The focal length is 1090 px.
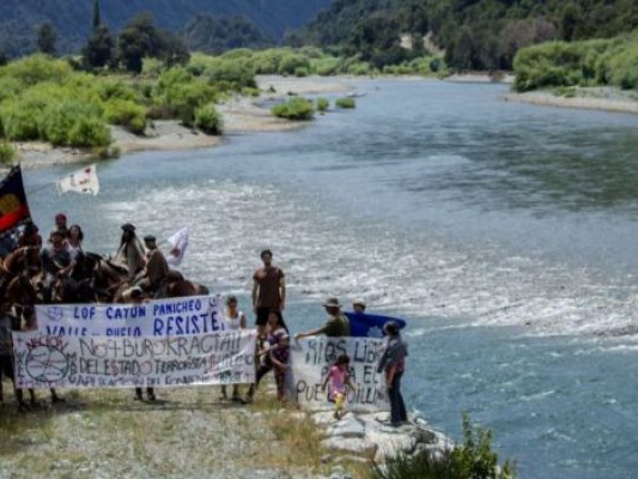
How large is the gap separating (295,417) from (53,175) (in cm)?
4376

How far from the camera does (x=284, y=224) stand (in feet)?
135

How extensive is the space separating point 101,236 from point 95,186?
13.8m

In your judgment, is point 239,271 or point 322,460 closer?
point 322,460

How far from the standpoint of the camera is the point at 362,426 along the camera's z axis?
16650 millimetres

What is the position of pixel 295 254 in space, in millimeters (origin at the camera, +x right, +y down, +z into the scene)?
(-769, 481, 34949)

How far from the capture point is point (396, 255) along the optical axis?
34692 mm

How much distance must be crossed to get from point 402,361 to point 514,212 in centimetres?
2722

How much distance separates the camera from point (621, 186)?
49.6 meters

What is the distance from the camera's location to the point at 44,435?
1595cm

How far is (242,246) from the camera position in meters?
36.8

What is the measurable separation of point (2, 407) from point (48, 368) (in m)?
0.91

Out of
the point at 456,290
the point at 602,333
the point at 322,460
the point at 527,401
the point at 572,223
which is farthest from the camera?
the point at 572,223

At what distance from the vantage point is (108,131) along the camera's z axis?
231ft

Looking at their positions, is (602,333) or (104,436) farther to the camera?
(602,333)

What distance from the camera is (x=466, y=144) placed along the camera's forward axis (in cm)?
7108

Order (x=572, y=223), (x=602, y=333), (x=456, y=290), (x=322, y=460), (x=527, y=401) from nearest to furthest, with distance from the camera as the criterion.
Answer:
(x=322, y=460) < (x=527, y=401) < (x=602, y=333) < (x=456, y=290) < (x=572, y=223)

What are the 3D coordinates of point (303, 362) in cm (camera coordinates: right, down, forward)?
(-25, 200, 1771)

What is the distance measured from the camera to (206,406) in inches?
702

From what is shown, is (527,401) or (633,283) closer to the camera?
(527,401)

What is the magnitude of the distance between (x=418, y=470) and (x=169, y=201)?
36.2m

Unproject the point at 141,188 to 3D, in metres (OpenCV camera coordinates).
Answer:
(-8.47, -2.43, 52.07)

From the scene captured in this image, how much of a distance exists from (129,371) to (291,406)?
8.77 ft
